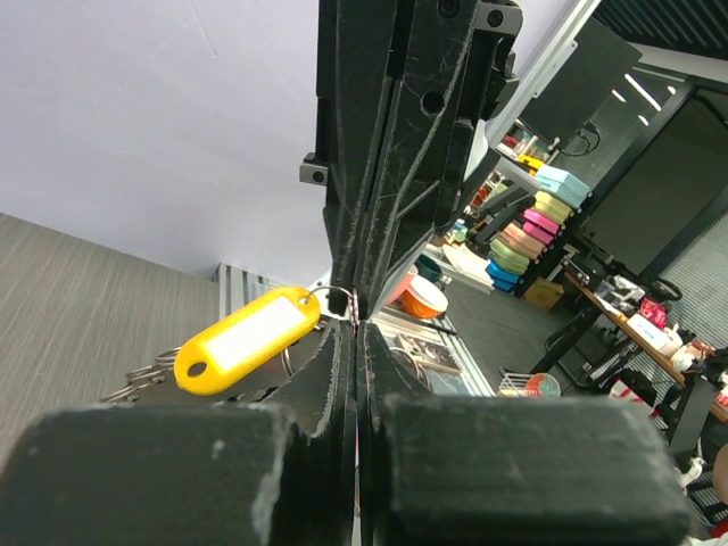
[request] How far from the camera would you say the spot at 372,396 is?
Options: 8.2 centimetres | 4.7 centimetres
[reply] 8.2 centimetres
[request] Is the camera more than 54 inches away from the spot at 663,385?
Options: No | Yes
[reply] Yes
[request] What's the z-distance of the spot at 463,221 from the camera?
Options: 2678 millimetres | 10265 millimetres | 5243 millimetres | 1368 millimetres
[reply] 1368 millimetres
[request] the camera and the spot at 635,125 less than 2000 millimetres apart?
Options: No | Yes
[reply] No
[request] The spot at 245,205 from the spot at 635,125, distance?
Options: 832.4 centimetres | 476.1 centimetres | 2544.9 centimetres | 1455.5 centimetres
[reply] 476.1 centimetres
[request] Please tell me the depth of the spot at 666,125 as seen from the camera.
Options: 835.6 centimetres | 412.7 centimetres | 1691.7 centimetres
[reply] 412.7 centimetres
